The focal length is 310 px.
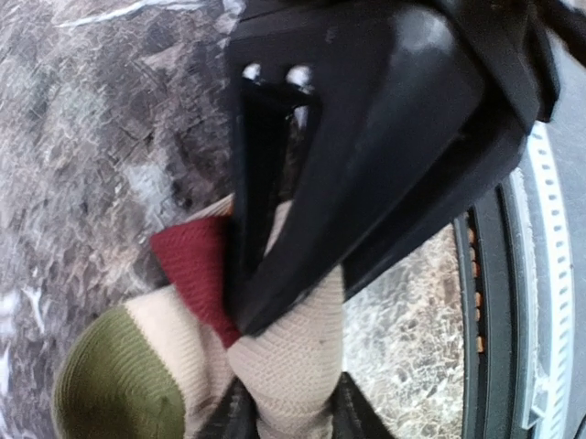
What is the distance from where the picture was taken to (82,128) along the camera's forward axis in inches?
3.93

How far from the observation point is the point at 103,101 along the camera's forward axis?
0.339ft

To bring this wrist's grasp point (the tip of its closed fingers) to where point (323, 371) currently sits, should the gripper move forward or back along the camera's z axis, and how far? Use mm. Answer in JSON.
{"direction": "back", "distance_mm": 20}

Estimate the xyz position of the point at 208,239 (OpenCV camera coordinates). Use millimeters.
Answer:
(-20, 5, 78)

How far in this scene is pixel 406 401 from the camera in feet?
0.382

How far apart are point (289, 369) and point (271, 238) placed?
0.112 feet

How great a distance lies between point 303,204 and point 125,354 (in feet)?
0.264

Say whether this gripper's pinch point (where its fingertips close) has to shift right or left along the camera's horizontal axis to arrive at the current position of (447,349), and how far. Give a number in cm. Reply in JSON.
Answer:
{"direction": "right", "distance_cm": 7.3}

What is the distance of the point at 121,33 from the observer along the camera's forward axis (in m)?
0.109

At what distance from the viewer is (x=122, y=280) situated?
97mm

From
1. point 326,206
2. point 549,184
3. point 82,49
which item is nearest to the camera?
point 326,206

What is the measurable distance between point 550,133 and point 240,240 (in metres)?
0.245

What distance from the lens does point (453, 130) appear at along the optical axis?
0.042 metres

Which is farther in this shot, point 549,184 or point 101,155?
point 549,184

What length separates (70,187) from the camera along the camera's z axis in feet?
0.315

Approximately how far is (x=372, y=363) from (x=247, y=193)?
8.7 centimetres

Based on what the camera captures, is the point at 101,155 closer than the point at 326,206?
No

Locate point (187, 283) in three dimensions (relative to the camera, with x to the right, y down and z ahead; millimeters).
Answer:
(-25, 16, 78)

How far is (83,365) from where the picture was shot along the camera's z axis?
0.260 ft

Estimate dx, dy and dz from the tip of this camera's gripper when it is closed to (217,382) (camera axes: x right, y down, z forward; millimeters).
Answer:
(-26, 2, 4)

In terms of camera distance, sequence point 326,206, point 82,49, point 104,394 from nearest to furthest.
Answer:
point 326,206 → point 104,394 → point 82,49

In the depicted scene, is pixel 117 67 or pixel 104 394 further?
pixel 117 67

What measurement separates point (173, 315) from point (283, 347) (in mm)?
43

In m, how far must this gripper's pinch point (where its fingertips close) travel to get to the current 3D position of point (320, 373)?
0.027

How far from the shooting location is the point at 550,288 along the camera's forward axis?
0.149m

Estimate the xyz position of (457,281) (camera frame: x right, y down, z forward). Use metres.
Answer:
(0.081, 0.029, 0.132)
